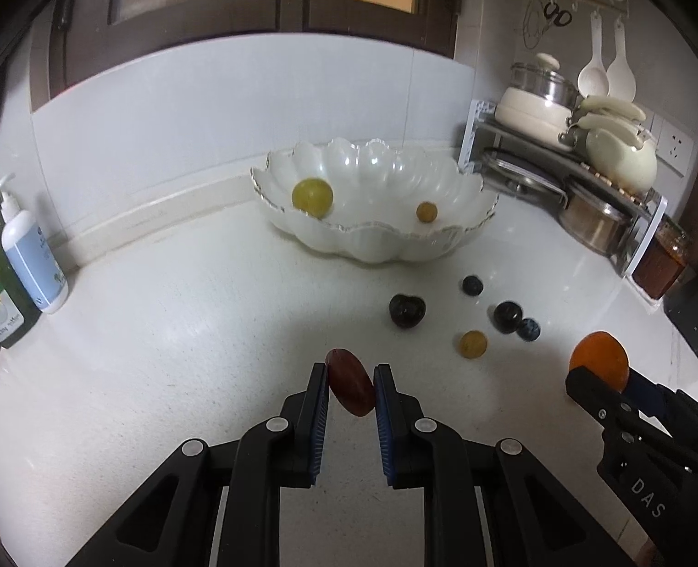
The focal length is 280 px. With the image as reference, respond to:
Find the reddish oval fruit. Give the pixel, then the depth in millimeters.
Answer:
[351,383], 114 millimeters

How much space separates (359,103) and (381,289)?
1.076 ft

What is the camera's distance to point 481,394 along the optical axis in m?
0.182

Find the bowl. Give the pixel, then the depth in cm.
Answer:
(423,243), 22.6 cm

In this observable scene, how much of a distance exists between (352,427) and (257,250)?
0.213 meters

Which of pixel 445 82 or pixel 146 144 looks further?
pixel 445 82

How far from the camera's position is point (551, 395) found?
0.177 m

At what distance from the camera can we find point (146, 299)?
0.235 meters

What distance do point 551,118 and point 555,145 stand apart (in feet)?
0.167

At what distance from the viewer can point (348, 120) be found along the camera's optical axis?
15.99 inches

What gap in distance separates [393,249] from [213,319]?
0.166m

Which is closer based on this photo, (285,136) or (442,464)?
(442,464)

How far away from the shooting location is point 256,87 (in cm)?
30.0

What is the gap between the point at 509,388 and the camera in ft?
0.606

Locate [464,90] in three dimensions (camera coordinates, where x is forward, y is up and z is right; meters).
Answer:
(0.465, 0.420, 0.244)

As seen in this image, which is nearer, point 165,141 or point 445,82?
point 165,141

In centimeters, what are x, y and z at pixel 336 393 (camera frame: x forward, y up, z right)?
(11.6, -4.7, -0.5)

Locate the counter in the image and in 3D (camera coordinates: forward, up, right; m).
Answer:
(171, 333), at (0.208, -0.041, -0.155)

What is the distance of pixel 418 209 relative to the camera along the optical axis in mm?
337

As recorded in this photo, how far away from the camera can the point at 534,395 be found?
17.9 centimetres
